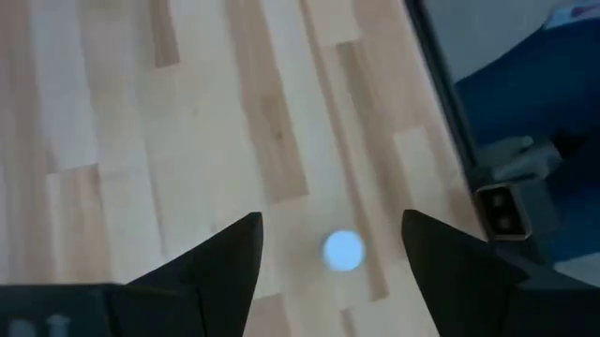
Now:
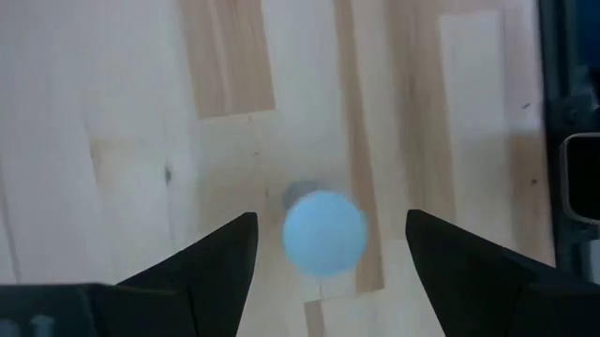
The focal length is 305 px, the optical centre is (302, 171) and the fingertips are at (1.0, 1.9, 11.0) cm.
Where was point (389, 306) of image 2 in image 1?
[393, 310]
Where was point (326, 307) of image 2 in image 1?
[354, 313]
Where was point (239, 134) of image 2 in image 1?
[291, 210]
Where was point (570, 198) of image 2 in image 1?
[490, 225]
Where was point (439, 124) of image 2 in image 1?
[403, 191]
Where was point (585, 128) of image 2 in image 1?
[488, 183]
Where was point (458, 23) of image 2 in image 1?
[404, 136]
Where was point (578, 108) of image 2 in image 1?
[484, 172]
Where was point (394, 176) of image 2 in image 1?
[382, 223]
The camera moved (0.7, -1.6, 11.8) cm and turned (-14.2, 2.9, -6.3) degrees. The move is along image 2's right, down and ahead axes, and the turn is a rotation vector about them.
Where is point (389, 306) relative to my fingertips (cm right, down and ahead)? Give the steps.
Same point in image 1: (393, 310)
Lens distortion: small
With the camera's turn undone = (393, 310) rotated by (14.2, -2.9, 6.3) degrees = (360, 233)
Shift in y = 233 - 306 = -73 px
Pixels from centre = 233 - 171 = 62 px
Depth = (focal length * move down - pixels from centre * move ahead) / shift = (305 * (-1.6) - 62 * 11.8) / (-73) = (-488 - 731.6) / (-73) = -1219.6 / (-73) = 16.7 cm
Right of the camera = (x - centre x) * depth / focal length = (389 - 302) * 16.7 / 305 = 4.8 cm
Down from the camera = (y - centre y) * depth / focal length = (306 - 171) * 16.7 / 305 = 7.4 cm
Offset = (right, down, depth) - fingertips = (4.8, 7.4, 16.7) - (1.0, 1.9, 11.0) = (3.8, 5.5, 5.7) cm
Would the fingertips close on that exact spot? no
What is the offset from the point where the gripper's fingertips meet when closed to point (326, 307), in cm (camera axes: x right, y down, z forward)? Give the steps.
Same point in image 1: (354, 313)
Lens distortion: small
With the camera's turn undone = (354, 313) rotated by (14.2, -2.9, 6.3) degrees = (324, 232)
Shift in y = 232 - 307 = -75 px
Pixels from centre = 232 - 171 = 61 px
Depth = (focal length * move down - pixels from centre * move ahead) / shift = (305 * (-1.6) - 61 * 11.8) / (-75) = (-488 - 719.8) / (-75) = -1207.8 / (-75) = 16.1 cm
Right of the camera = (x - centre x) * depth / focal length = (326 - 302) * 16.1 / 305 = 1.3 cm
Down from the camera = (y - centre y) * depth / focal length = (307 - 171) * 16.1 / 305 = 7.2 cm
Offset = (right, down, depth) - fingertips = (1.3, 7.2, 16.1) - (1.0, 1.9, 11.0) = (0.3, 5.3, 5.1) cm
Would the fingertips close on that exact spot? no
